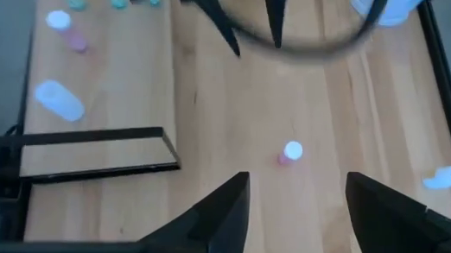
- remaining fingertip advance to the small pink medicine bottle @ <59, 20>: 29.2 cm
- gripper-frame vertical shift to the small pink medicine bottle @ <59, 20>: Up by 7.5 cm
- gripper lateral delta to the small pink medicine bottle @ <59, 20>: Left by 28.2 cm
